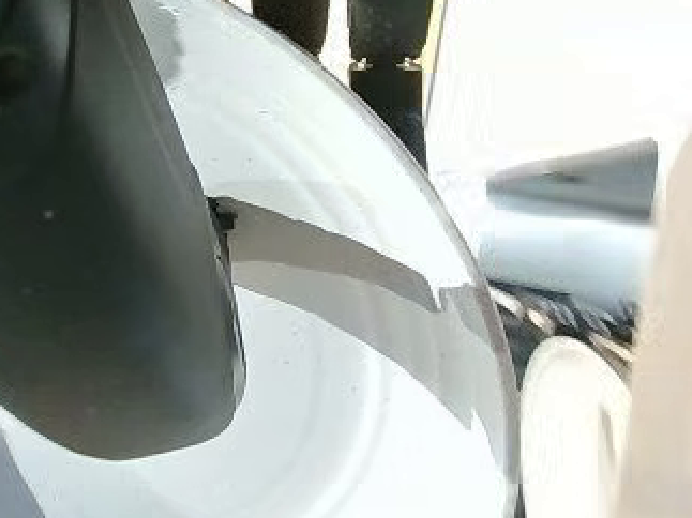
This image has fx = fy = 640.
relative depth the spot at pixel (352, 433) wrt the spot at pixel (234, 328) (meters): 0.044
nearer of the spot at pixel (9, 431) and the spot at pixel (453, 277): spot at pixel (453, 277)
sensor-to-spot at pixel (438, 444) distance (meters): 0.122
